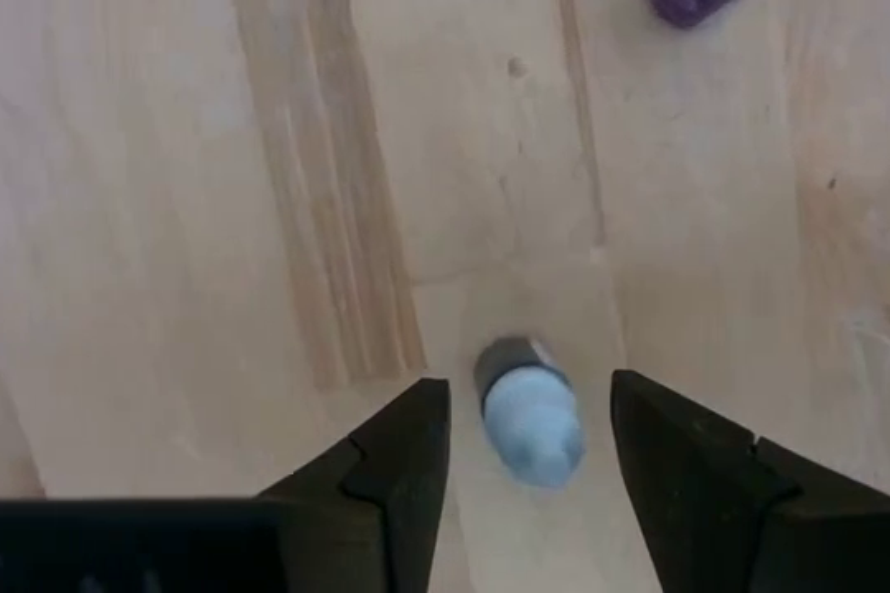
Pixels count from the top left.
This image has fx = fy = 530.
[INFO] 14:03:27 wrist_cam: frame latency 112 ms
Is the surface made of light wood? Yes, the surface looks like light wood.
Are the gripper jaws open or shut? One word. Open
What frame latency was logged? The logged frame latency was 112 ms.
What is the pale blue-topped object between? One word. Jaws
